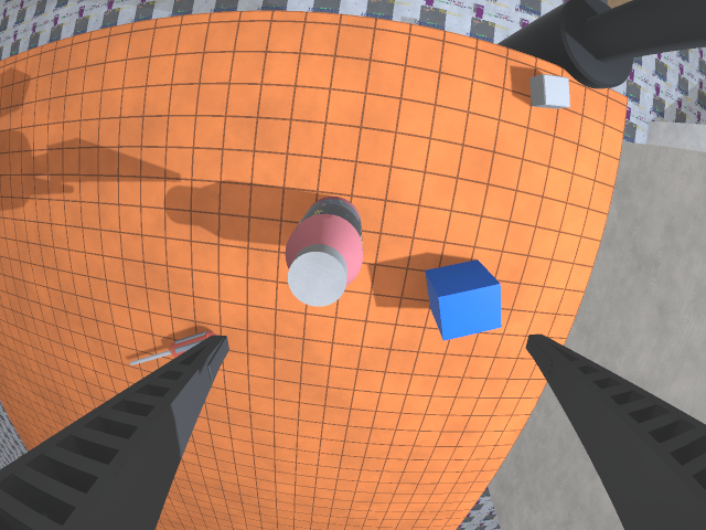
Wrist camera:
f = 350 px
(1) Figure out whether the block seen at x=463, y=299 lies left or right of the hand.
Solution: Hmm, right.
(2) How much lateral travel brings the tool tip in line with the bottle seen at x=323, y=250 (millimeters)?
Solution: 24 mm left, more or less.
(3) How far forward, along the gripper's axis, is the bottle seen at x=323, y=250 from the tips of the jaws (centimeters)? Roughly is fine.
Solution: Roughly 7 cm.
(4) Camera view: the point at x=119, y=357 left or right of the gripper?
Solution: Going by the photo, left.
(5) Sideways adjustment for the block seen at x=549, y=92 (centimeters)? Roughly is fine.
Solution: Best guess: 15 cm right.
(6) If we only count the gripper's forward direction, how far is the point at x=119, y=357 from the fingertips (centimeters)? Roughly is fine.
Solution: 20 cm in the pointing direction.
